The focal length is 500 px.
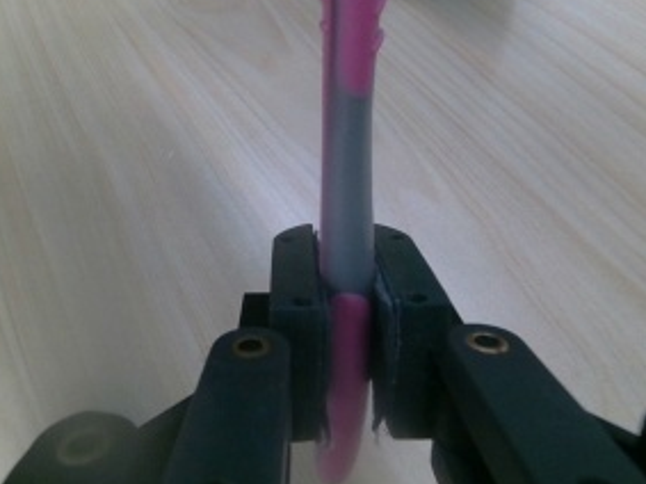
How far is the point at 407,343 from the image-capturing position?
0.073 metres

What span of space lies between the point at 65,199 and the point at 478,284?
0.184 m

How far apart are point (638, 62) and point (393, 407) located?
226 millimetres

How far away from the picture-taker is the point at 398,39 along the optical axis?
0.251 meters

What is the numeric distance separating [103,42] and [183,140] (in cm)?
9.8

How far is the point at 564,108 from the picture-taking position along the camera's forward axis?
220 millimetres

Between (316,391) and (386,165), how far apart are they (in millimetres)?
152

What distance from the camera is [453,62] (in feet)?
0.787

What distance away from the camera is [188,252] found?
20.4 cm

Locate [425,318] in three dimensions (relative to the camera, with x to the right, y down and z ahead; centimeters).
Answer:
(1.5, 1.1, 7.3)

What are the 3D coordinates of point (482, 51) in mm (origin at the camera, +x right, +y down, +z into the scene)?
(76, -92, 241)

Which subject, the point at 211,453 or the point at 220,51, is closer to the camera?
the point at 211,453

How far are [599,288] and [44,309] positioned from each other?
21.3 centimetres

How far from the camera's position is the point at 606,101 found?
8.65 inches

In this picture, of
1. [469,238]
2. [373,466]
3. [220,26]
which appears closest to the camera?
[373,466]

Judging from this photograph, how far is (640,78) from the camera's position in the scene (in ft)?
0.733

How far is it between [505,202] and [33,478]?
187mm

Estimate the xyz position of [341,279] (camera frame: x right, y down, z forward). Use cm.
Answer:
(0.3, 0.6, 8.2)

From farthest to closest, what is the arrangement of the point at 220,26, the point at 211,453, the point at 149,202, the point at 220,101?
1. the point at 220,26
2. the point at 220,101
3. the point at 149,202
4. the point at 211,453

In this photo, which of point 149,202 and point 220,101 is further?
point 220,101

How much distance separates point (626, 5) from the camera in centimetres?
24.6

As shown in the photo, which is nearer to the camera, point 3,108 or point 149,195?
point 149,195

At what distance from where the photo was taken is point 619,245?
0.615ft
